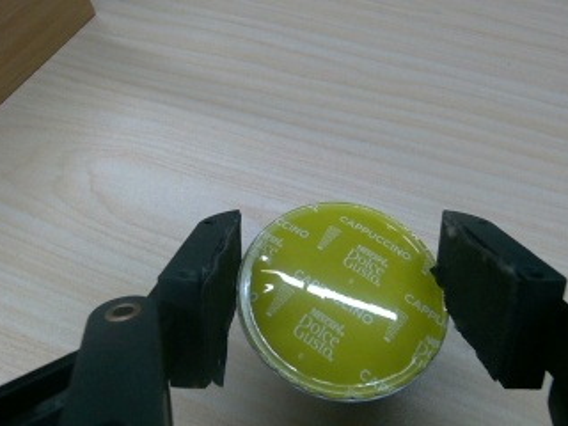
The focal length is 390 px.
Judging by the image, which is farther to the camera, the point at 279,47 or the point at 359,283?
the point at 279,47

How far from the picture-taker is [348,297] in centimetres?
8.2

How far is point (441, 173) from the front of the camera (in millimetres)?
164

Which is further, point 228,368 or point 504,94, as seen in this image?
point 504,94

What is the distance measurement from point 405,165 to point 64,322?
143mm

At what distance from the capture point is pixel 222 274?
7.8cm

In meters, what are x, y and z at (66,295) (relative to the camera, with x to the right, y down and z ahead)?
(-0.076, 0.029, 0.139)

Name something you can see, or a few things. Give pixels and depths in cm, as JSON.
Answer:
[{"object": "yellow-green Dolce Gusto capsule", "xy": [339, 300], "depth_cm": 8.2}]

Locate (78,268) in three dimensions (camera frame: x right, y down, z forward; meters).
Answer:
(-0.074, 0.020, 0.144)

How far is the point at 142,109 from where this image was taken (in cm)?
18.6

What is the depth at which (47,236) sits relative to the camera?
151mm

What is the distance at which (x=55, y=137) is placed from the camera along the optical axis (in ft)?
0.581

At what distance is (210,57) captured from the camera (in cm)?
20.6

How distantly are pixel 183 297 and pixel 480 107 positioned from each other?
0.177 metres

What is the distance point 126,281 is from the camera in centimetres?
14.1

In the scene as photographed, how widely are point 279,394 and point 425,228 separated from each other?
82mm

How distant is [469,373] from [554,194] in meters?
0.089

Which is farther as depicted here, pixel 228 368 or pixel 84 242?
pixel 84 242
